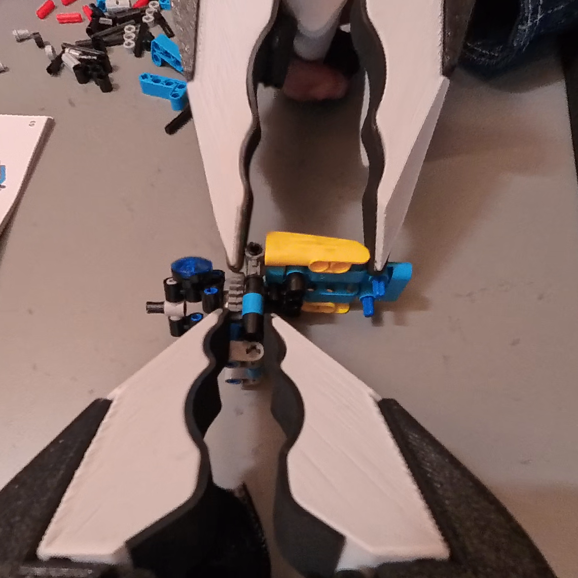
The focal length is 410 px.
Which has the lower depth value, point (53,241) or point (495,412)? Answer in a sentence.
Between point (53,241) and point (495,412), the lens is nearest to point (495,412).
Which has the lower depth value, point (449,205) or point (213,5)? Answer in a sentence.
Between point (449,205) and point (213,5), the lens is nearest to point (213,5).
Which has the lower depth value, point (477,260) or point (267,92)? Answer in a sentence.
Between point (477,260) and point (267,92), the lens is nearest to point (477,260).
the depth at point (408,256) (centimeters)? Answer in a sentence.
Along the camera's viewing axis, point (408,256) is 20.8 centimeters out.
